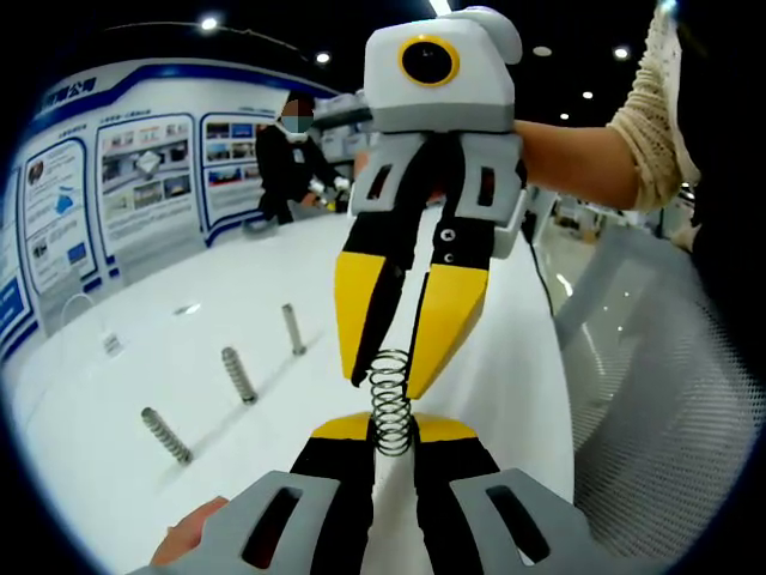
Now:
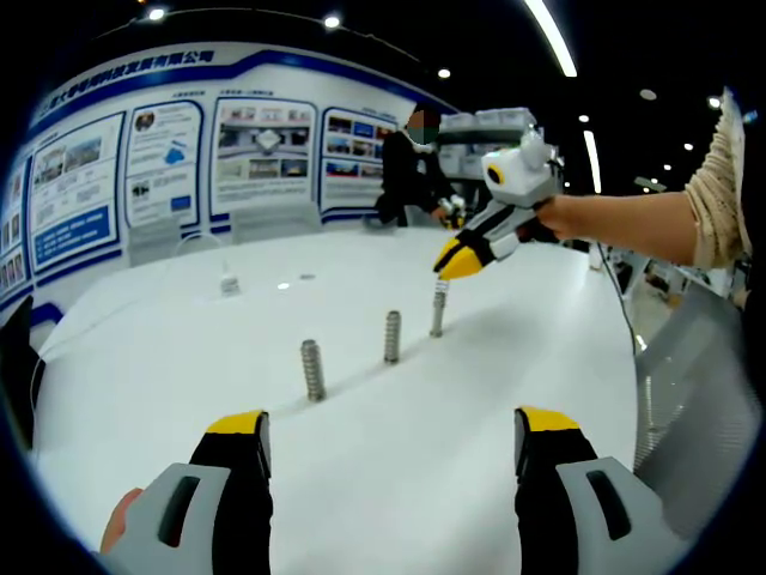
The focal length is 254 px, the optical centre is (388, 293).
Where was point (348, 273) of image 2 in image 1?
[220, 295]
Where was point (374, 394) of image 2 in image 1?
[234, 446]
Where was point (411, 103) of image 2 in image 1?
[285, 93]
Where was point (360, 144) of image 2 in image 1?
[240, 146]
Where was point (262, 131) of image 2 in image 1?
[142, 154]
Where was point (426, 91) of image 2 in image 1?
[304, 78]
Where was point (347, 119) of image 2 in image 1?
[225, 122]
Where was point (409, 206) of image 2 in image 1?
[290, 200]
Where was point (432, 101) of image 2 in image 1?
[311, 87]
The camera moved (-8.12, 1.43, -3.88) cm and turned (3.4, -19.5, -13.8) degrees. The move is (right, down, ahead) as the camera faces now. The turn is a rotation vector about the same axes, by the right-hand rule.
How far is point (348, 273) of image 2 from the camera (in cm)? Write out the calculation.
Same point in image 1: (220, 295)
Lens distortion: too large to triangulate
Depth by eye ≈ 54.9 cm
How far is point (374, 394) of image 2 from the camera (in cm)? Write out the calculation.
Same point in image 1: (234, 446)
Lens distortion: too large to triangulate
Depth by eye ≈ 21.8 cm
